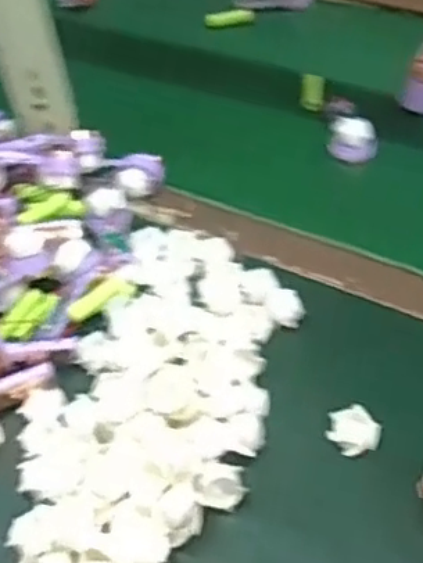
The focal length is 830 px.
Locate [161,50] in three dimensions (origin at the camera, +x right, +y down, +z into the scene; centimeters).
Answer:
(-7.0, -32.6, 114.3)

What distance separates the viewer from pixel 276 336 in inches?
26.01

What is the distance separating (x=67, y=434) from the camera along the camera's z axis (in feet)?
2.071

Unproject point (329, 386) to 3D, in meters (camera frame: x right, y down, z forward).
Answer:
(0.089, 0.078, 0.628)

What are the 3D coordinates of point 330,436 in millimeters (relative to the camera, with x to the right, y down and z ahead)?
(85, 109, 596)

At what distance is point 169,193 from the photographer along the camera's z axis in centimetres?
81.2

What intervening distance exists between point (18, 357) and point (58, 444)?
0.083 metres

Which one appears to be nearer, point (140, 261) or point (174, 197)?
point (140, 261)

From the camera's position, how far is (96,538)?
1.801 feet

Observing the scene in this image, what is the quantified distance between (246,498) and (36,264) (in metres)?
0.267

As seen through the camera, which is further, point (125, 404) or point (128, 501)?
point (125, 404)

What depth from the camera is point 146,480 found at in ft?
1.816

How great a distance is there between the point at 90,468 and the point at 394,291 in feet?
0.934

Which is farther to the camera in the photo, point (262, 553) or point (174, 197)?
point (174, 197)

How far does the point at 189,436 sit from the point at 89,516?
0.275 ft

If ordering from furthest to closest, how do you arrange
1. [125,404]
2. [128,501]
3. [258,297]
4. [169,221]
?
1. [169,221]
2. [258,297]
3. [125,404]
4. [128,501]

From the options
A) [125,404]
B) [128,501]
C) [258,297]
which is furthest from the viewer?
[258,297]

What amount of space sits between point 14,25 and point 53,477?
0.391 metres

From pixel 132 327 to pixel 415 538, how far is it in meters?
0.263

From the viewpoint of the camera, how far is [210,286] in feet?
2.271

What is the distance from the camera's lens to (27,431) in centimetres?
63.0

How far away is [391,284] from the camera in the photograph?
69.3 cm

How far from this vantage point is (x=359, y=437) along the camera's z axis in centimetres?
58.8
